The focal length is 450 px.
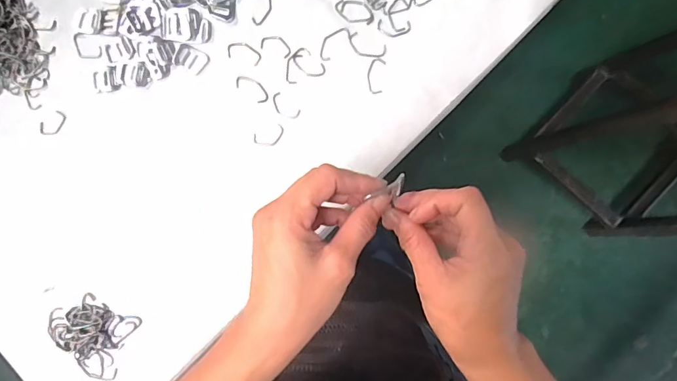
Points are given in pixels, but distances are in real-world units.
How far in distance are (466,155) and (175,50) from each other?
97.2 centimetres

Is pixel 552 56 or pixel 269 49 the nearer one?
pixel 269 49

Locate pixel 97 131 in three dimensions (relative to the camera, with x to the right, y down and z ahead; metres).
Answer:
(-0.248, -0.060, 0.429)

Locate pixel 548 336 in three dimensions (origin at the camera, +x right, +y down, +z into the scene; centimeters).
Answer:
(55.4, 38.8, 129.0)

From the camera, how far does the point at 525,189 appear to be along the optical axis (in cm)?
128.7

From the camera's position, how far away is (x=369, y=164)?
44.5 cm

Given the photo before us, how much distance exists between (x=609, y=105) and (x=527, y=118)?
7.63 inches

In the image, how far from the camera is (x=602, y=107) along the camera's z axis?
1204 mm

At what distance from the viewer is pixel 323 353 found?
0.396 m

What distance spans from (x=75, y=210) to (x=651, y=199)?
3.945ft

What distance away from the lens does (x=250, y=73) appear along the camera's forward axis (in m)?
0.442

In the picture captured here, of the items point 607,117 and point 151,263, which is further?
point 607,117

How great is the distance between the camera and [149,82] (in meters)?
0.433

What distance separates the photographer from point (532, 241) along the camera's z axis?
128.8 centimetres

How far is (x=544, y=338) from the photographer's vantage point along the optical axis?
129.0cm

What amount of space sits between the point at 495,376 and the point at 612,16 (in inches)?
53.80

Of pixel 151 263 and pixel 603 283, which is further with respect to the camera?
pixel 603 283

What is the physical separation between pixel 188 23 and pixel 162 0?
0.125ft

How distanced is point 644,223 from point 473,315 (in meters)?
1.000

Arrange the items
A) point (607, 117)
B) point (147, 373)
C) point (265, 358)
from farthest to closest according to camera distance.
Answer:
point (607, 117)
point (147, 373)
point (265, 358)

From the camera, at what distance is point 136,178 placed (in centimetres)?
43.2

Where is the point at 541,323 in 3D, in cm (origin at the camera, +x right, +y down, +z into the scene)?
(53.7, 35.4, 129.1)

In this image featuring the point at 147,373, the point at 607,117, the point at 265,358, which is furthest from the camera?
the point at 607,117
